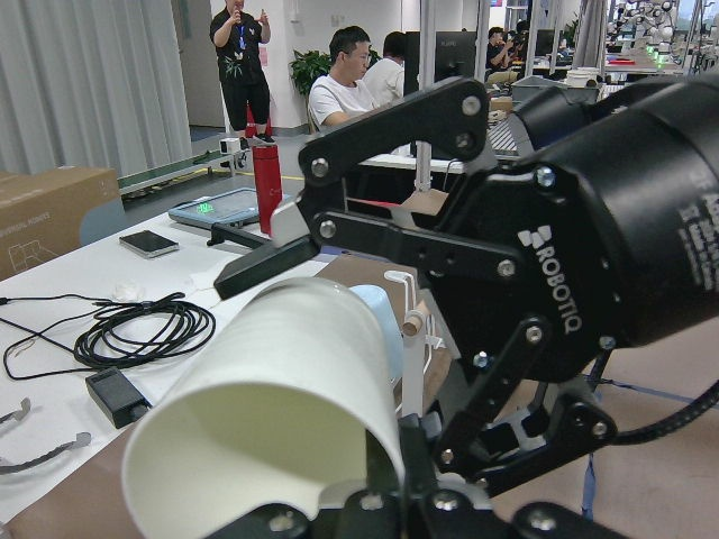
the point at (171, 519) depth from viewpoint - 15.8 cm
more distant: the point at (575, 321) or the point at (699, 277) - the point at (575, 321)
the point at (356, 395) observed depth - 14.3 cm
